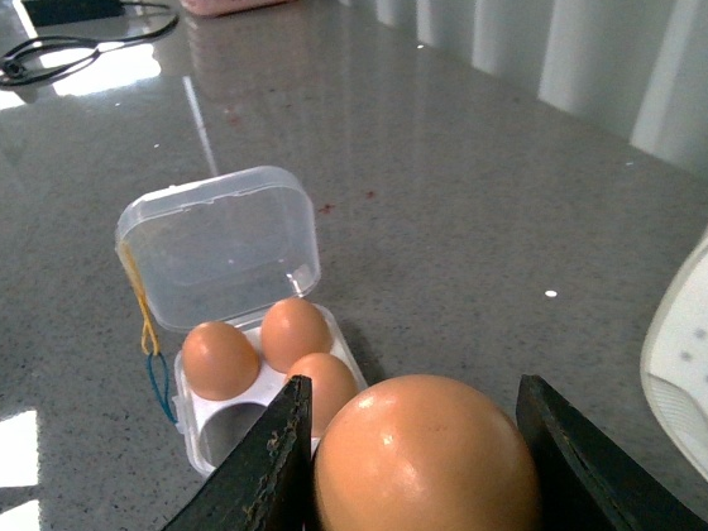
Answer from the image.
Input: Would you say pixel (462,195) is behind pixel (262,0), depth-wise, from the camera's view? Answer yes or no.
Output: No
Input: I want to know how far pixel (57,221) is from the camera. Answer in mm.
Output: 492
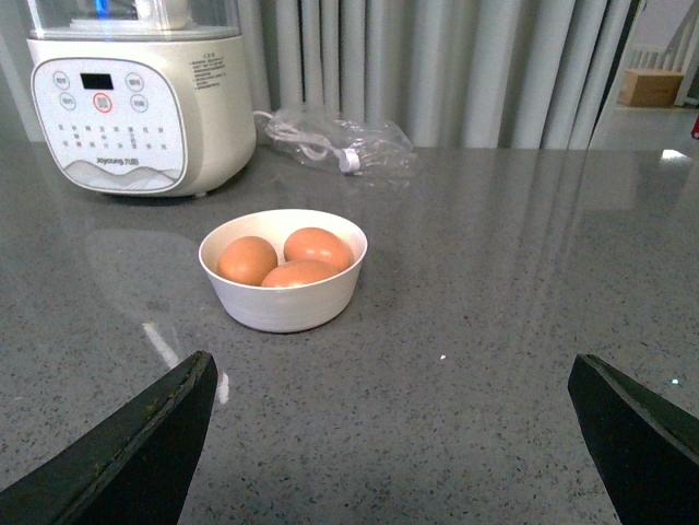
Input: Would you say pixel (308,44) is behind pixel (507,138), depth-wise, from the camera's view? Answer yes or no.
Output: No
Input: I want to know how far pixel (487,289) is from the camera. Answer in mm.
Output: 348
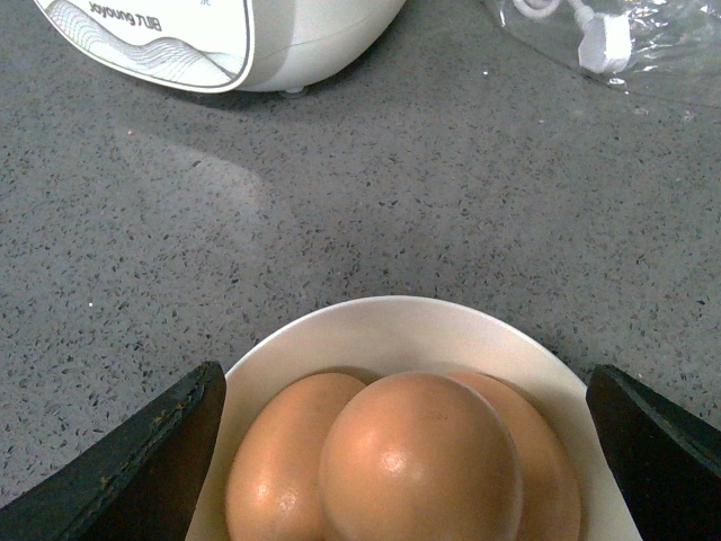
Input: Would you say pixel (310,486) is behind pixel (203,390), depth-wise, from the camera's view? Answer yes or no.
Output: Yes
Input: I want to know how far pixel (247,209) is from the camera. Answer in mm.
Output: 223
